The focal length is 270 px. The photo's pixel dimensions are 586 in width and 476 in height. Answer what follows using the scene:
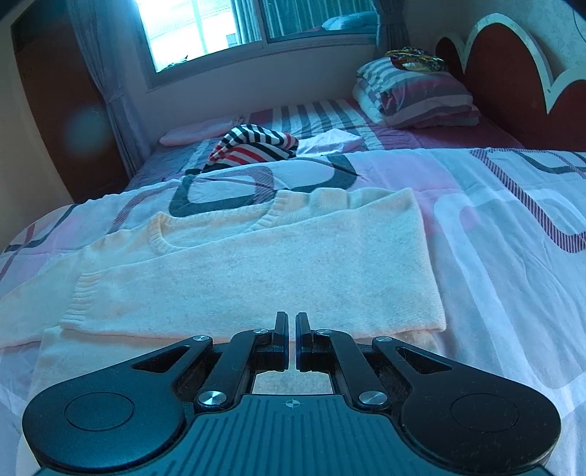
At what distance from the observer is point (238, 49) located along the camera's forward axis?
1.346 meters

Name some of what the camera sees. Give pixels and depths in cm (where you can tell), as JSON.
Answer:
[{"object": "small white cloth", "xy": [330, 141], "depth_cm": 94.9}, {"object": "scalloped red headboard", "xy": [512, 73]}, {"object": "cream knitted sweater", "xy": [252, 271], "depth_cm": 22.7}, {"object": "crumpled striped garment", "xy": [256, 144], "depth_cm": 76.2}, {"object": "window", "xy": [205, 26]}, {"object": "striped pillow", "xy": [418, 97], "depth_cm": 95.4}]

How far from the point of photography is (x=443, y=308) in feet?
0.567

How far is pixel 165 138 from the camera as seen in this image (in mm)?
1406

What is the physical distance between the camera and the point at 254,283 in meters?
0.216

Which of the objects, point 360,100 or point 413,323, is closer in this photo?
point 413,323

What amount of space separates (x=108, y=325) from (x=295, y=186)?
25.4cm

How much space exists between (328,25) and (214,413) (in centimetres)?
246.5

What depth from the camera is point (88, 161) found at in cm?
165.3

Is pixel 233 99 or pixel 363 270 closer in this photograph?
pixel 363 270

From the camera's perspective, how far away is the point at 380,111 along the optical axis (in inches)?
42.75

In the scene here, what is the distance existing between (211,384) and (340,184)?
28.3 centimetres

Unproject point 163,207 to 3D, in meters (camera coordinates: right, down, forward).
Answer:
(-0.179, -0.064, 0.345)

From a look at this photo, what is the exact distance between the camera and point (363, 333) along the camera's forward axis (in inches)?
6.70

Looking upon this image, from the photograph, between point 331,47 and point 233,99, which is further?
point 233,99

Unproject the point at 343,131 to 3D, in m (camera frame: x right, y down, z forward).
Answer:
(0.197, -0.481, 0.993)

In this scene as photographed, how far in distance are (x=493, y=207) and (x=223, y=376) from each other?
12.12 inches

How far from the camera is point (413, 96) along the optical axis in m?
0.958
